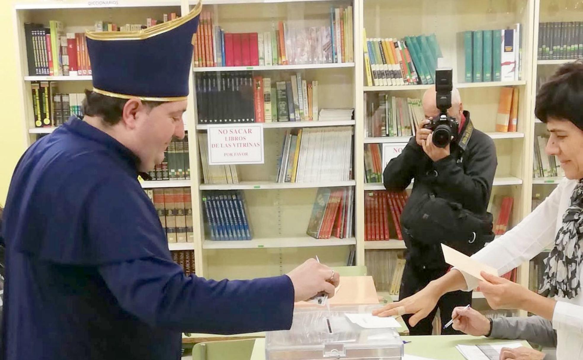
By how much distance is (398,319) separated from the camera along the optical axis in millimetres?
2605

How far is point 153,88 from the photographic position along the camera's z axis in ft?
3.57

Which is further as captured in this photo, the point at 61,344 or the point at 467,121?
the point at 467,121

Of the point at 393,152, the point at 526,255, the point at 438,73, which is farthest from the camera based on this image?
the point at 393,152

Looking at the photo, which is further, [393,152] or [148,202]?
[393,152]

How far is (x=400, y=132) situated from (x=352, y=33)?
2.15ft

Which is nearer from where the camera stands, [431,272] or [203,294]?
[203,294]

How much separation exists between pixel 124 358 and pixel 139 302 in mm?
215

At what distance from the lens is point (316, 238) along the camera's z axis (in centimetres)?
344

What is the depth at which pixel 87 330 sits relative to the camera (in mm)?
1088

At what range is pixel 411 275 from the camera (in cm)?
264

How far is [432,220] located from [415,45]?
120cm

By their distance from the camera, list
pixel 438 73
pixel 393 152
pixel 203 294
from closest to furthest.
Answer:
pixel 203 294
pixel 438 73
pixel 393 152

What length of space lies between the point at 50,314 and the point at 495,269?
4.10 feet

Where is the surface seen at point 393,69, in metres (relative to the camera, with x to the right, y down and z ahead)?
(0.60, -0.65, 3.20)

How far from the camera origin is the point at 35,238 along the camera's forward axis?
1.04 metres

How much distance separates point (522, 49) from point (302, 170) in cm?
147

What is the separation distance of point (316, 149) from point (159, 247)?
2.36 m

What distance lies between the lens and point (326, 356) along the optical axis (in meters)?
1.35

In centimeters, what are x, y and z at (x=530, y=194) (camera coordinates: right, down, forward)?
(143, 9, 325)

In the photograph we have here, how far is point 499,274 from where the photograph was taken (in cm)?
167

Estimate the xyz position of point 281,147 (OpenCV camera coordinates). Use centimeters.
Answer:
(-6, -21, 340)

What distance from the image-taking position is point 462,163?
260 cm
